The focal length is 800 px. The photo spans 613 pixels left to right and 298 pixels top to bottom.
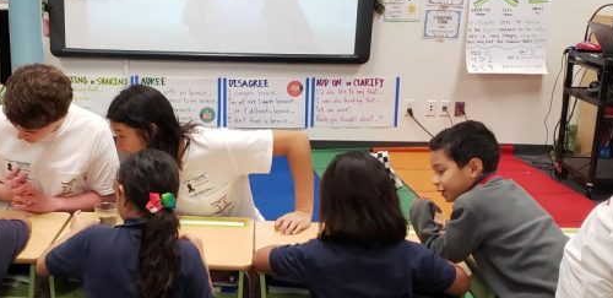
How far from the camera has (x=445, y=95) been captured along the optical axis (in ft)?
20.6

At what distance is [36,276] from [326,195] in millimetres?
862

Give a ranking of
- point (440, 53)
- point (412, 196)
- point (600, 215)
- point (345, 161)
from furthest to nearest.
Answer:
point (440, 53) > point (412, 196) > point (345, 161) > point (600, 215)

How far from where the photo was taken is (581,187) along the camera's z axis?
18.9 feet

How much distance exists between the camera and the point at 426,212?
2.38 meters

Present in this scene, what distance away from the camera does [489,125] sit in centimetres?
639

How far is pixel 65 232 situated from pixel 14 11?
2.89 meters

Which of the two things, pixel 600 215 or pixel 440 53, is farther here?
pixel 440 53

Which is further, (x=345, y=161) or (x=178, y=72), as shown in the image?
(x=178, y=72)

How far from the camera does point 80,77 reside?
19.3 feet

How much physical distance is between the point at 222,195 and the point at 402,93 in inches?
147

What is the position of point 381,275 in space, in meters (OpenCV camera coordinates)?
(0.19, 0.32, 2.06)

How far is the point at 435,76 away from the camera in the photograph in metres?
6.24

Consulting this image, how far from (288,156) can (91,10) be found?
3475 millimetres

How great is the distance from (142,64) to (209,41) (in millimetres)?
523

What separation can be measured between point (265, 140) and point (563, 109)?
12.5ft

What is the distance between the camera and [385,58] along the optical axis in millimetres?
6135

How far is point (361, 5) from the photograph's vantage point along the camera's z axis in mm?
5911

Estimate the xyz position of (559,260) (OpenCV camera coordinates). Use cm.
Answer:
(64, 29, 213)

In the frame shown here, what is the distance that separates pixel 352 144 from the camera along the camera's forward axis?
6.36 metres

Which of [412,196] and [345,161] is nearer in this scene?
[345,161]

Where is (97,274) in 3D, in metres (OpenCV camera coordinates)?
(-0.52, 0.31, 1.96)

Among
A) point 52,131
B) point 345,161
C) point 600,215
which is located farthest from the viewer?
point 52,131
